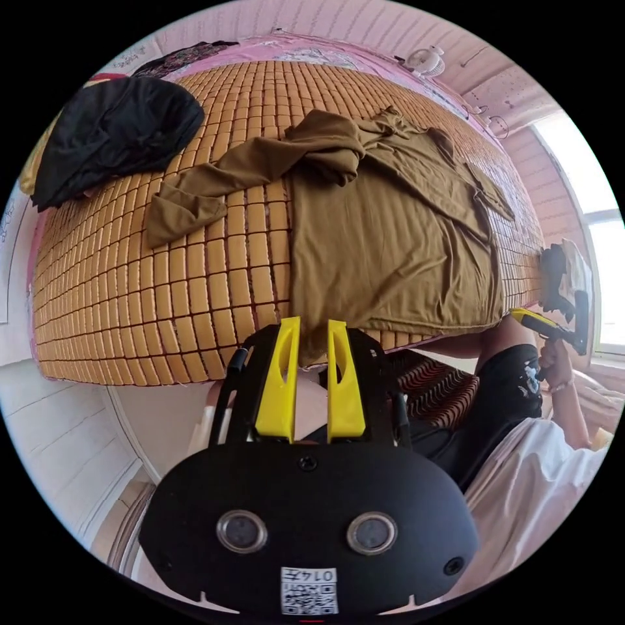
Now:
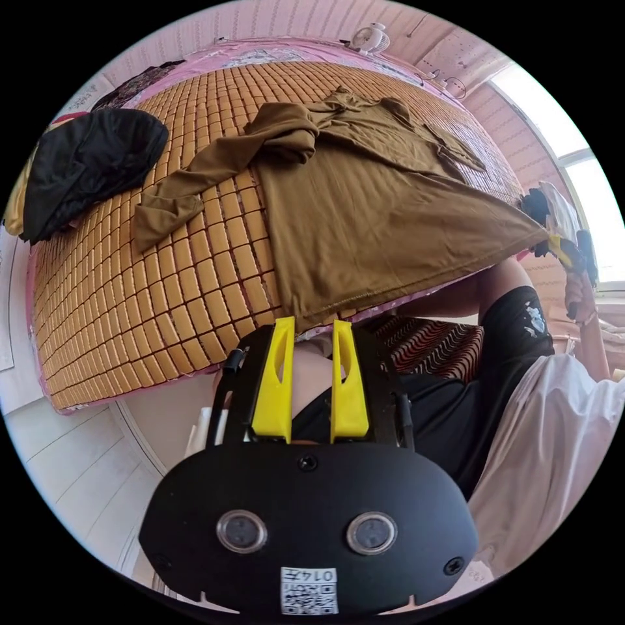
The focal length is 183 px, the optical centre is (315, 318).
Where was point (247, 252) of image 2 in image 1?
[265, 275]
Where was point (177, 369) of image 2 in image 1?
[173, 377]
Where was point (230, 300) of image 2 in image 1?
[239, 321]
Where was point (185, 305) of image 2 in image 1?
[190, 316]
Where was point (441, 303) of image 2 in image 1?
[444, 345]
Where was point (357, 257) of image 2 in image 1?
[376, 298]
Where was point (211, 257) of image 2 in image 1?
[225, 271]
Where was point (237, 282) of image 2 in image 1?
[250, 306]
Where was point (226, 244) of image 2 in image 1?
[245, 261]
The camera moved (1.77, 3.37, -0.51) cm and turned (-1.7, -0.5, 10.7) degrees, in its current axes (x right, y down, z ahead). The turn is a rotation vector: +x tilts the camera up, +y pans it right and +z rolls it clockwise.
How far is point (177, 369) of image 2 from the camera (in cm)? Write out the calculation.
In image 1: (173, 377)
Lens distortion: too large to triangulate
Estimated depth ≈ 18.9 cm
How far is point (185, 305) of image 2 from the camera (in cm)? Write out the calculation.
In image 1: (190, 316)
Lens distortion: too large to triangulate
Estimated depth ≈ 18.4 cm
